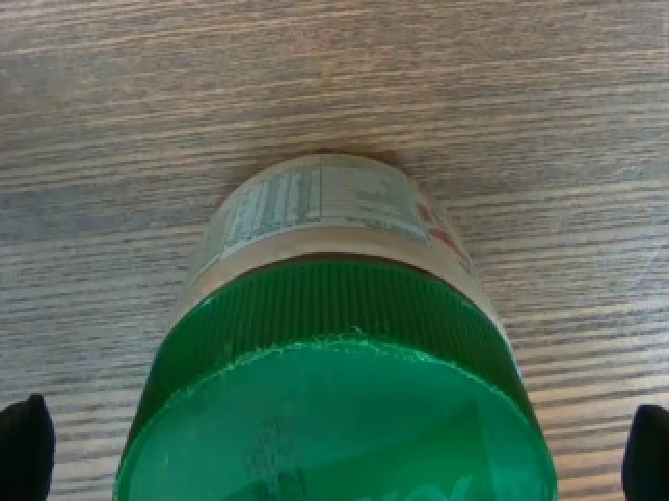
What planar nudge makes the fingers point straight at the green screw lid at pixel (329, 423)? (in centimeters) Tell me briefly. Shift 0.1 cm left and 0.4 cm up.
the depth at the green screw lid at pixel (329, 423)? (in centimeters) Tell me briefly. Its depth is about 9.2 cm.
